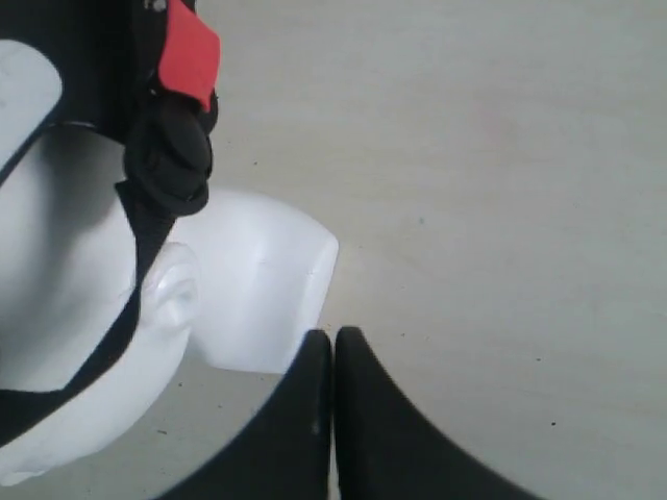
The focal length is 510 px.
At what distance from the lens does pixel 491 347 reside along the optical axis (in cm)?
40.5

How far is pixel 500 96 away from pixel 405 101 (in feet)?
0.262

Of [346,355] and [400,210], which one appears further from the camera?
[400,210]

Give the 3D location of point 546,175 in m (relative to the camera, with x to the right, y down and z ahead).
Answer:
(0.173, -0.044, 0.416)

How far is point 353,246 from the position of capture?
1.471 ft

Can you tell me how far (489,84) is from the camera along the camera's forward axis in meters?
0.441

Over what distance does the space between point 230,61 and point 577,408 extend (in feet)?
1.416

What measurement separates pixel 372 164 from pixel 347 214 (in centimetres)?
5.0

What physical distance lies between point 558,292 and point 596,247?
45mm

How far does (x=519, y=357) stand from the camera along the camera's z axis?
0.399 m

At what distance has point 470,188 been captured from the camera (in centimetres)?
43.0

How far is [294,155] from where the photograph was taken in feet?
1.568

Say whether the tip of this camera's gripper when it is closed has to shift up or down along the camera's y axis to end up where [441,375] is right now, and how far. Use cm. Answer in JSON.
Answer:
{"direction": "down", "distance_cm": 8.3}

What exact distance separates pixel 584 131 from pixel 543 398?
0.692 ft

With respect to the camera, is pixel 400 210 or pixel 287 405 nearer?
pixel 287 405

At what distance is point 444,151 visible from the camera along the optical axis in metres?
0.442

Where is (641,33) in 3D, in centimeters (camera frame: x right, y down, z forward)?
(24.8, -15.7, 41.5)

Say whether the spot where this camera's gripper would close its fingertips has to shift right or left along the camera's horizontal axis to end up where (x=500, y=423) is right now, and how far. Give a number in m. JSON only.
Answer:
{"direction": "right", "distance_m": 0.127}

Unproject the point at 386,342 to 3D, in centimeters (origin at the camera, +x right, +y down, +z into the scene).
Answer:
(4.5, 9.3, 42.7)

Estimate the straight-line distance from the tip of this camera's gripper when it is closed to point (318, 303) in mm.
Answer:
286

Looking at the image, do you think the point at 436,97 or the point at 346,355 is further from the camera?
the point at 436,97

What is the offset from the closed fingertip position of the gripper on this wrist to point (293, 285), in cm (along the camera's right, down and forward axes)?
(-3.0, 0.8, 26.5)

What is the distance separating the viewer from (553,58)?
43.0 cm

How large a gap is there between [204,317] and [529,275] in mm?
253

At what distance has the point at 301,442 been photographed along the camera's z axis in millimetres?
73
